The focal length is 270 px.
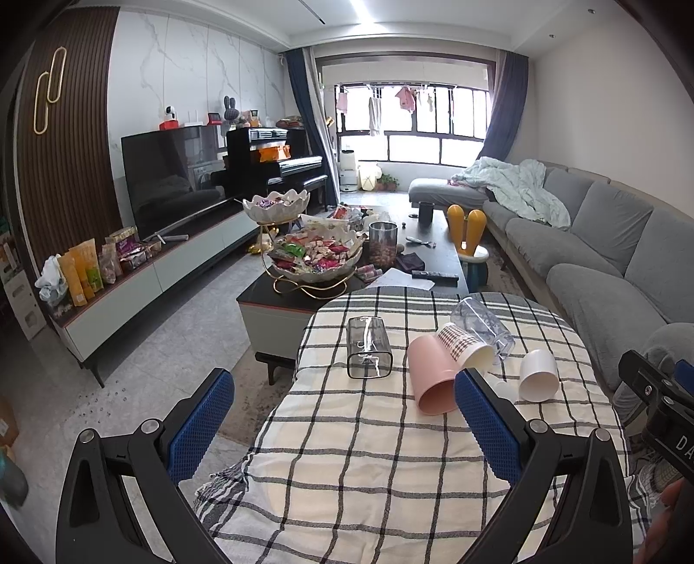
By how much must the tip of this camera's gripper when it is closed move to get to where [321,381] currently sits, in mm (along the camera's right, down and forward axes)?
(-35, 98, 263)

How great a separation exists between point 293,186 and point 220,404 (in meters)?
2.729

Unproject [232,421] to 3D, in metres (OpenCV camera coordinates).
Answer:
(-0.408, 0.461, 0.835)

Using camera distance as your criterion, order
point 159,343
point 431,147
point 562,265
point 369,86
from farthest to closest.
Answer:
point 431,147
point 369,86
point 159,343
point 562,265

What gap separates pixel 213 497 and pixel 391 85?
15.273ft

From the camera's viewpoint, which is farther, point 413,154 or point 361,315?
point 413,154

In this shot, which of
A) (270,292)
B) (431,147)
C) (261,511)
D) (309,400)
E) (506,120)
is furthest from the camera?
(431,147)

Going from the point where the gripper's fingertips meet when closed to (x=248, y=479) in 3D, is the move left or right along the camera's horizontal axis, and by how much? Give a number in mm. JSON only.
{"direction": "left", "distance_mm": 112}

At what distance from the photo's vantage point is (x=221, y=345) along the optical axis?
1.200 m

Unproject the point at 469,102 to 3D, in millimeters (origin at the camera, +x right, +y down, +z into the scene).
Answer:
(2099, -3214, 3220)

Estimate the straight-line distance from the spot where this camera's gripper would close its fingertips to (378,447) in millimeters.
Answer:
231

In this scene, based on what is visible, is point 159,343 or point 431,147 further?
point 431,147

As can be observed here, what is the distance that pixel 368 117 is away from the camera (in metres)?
3.712

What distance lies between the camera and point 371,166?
4.341 meters

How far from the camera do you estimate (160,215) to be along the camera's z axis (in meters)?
1.451

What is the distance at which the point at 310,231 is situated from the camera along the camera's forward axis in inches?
35.77

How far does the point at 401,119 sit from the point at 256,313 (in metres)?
4.375

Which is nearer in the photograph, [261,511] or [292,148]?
[261,511]

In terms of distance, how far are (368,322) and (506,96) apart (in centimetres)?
349.0

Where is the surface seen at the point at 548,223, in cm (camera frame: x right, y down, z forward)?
(150.9, -52.9, 149.8)

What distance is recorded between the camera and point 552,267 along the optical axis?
968mm

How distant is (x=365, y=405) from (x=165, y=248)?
5.096 feet

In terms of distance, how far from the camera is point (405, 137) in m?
3.948

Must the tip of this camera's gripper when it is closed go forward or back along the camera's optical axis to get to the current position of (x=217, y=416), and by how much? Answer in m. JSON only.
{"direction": "back", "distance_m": 0.045}

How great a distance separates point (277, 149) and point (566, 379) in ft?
8.330

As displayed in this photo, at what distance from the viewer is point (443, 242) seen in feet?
3.744

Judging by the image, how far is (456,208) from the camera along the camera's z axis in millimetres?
1283
